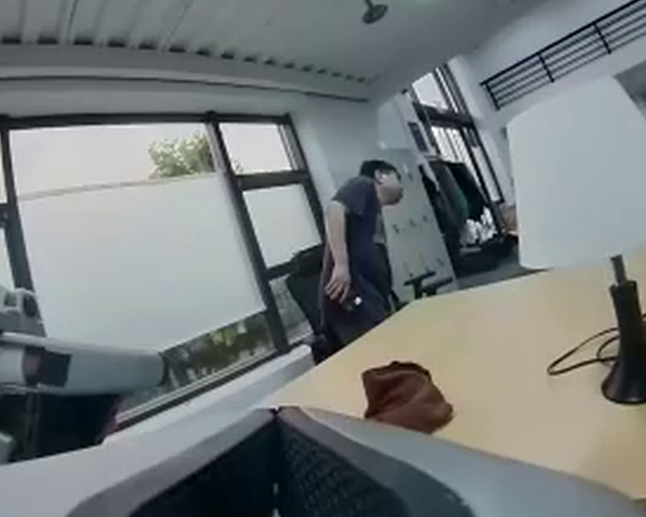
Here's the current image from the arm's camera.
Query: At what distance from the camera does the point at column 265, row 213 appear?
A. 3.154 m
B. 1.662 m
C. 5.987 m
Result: A
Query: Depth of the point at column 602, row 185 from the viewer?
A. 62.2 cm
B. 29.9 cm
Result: B
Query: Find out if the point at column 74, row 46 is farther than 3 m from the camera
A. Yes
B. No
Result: B
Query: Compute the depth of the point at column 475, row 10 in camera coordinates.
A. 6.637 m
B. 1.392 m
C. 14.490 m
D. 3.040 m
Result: D
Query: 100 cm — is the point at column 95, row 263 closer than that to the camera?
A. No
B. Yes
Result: A
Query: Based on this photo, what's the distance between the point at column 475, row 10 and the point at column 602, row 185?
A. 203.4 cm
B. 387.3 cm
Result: B
